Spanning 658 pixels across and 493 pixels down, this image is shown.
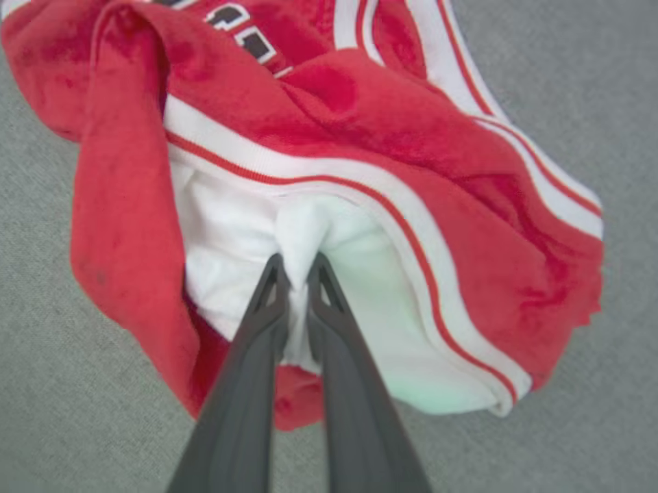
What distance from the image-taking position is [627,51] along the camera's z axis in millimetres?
174

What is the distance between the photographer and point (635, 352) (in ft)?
0.554

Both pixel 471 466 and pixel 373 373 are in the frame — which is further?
pixel 471 466

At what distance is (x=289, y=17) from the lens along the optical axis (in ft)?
0.473

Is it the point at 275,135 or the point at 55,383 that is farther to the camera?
the point at 55,383

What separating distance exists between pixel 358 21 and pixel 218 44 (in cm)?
7.1

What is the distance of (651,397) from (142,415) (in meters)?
0.249

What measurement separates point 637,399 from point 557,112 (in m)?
0.144

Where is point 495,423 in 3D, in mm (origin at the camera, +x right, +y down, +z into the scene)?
(77, 83, 162)

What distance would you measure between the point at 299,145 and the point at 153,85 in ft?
0.187

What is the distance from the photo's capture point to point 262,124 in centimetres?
12.0

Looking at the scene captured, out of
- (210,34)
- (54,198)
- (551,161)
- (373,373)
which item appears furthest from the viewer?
(551,161)

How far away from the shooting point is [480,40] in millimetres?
162

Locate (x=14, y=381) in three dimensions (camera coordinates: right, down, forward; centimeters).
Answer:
(-16.2, 7.0, 15.0)

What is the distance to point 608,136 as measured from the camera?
6.64 inches

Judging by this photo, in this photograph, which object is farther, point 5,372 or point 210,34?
point 5,372

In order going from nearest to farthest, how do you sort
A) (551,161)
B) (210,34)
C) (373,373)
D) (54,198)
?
(373,373) < (210,34) < (54,198) < (551,161)

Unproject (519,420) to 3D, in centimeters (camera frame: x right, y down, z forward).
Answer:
(8.9, 8.1, 16.3)

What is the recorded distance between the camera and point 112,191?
0.353ft

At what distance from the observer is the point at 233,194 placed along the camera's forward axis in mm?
117

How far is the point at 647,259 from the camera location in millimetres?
170

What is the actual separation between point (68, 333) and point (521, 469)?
8.95 inches

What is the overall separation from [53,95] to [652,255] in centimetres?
28.9
